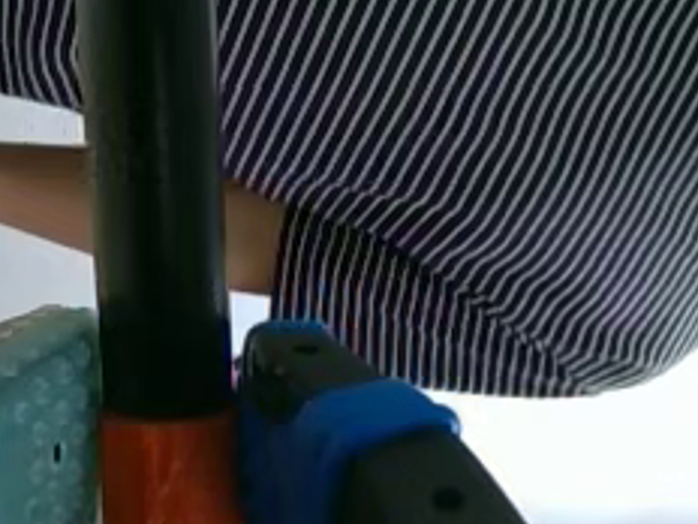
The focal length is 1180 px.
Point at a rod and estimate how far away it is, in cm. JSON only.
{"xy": [151, 58], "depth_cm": 10.6}
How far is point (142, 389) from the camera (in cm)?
11.3
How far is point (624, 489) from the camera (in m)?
2.08
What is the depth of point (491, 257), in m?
0.67
